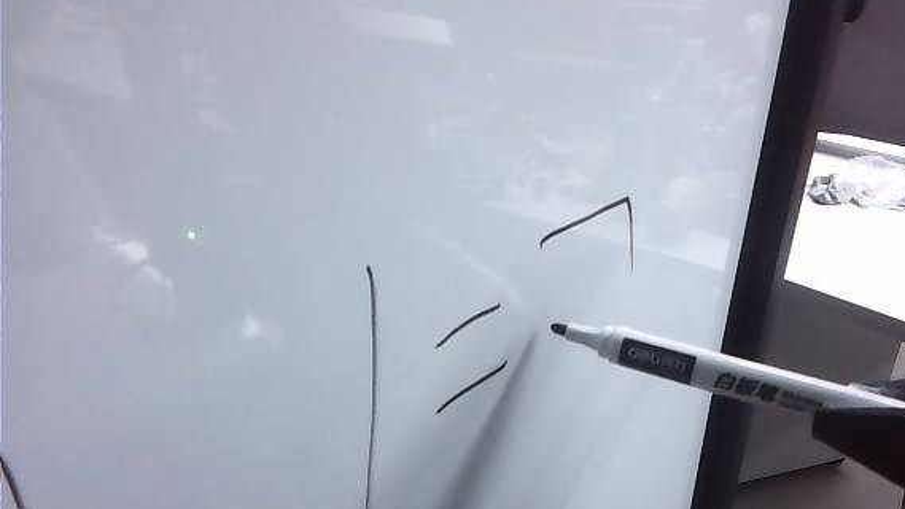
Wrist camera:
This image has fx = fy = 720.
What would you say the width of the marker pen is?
1.5 cm
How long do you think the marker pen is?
11.5 cm
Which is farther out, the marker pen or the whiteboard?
The marker pen
